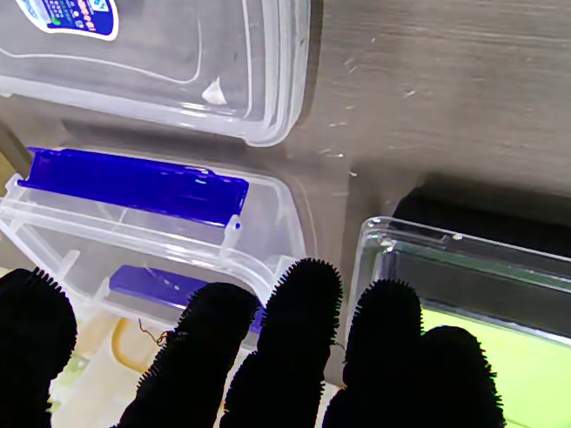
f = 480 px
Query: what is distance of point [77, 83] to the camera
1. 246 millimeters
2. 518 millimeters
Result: 1
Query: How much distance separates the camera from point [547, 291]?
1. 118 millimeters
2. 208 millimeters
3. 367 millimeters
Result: 2
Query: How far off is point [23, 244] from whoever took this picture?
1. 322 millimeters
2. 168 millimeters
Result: 1
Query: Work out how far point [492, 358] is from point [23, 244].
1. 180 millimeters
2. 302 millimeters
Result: 2
